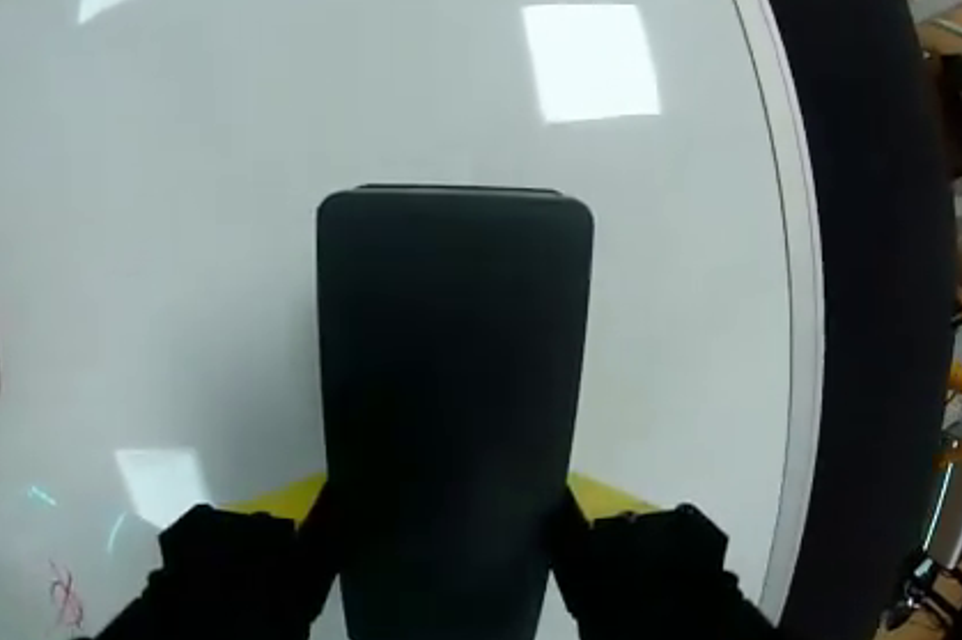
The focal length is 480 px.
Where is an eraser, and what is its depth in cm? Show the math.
Pixel: (451, 414)
Edges: (324, 420), (575, 420)
Apparent size = 575 − 324 = 251 px
Real size ≈ 5.1 cm
Depth = focal length × real size ÷ apparent size = 480 × 5.1 ÷ 251 = 9.8 cm
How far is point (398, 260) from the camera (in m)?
0.087
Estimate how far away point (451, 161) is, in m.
0.136
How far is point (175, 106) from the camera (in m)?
0.137
